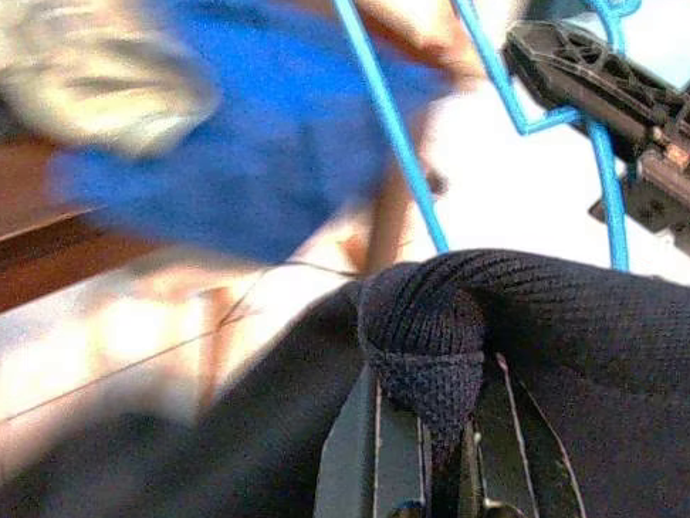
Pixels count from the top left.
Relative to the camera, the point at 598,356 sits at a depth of 8.5 cm.
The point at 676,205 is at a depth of 17.9 cm.
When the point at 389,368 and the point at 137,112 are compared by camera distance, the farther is the point at 137,112.
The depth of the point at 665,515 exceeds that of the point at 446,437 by 3.0 cm.
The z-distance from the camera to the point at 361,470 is 7.2 cm.
